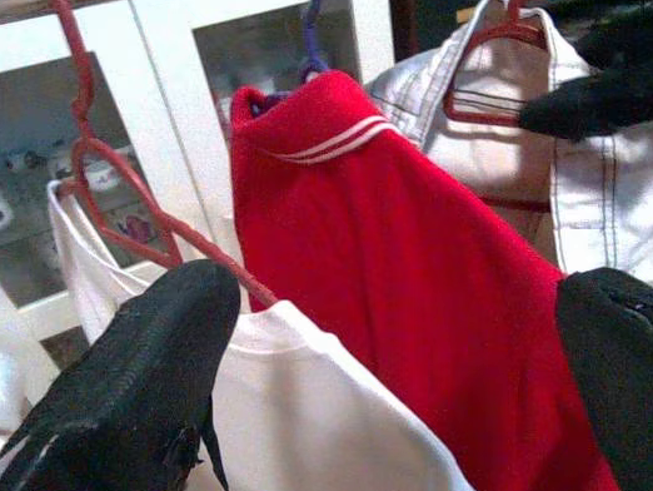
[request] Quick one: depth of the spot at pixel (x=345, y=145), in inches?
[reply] It's roughly 9.3 in from the lens.
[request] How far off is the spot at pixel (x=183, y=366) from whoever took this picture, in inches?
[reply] Maybe 3.0 in.
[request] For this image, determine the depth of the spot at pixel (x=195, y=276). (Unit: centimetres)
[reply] I'd say 8.8 cm.
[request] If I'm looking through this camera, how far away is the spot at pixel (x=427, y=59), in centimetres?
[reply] Somewhere near 30.9 cm.
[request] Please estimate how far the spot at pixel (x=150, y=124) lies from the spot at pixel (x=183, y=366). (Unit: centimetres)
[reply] Looks like 66.6 cm.
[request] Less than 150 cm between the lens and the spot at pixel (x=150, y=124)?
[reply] Yes.
